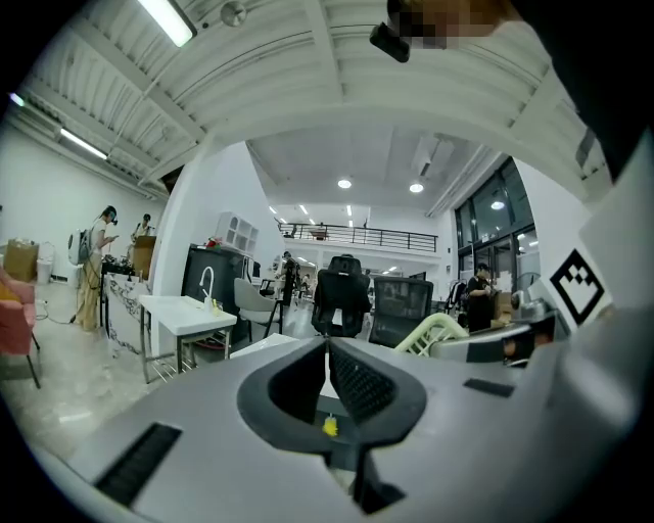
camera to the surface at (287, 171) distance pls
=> Approx. 21.0 ft
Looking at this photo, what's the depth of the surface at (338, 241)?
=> Approx. 21.8 ft
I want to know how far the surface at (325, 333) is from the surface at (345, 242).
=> Approx. 18.0 ft
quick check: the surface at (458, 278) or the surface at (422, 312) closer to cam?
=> The surface at (422, 312)
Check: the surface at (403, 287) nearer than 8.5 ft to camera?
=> Yes
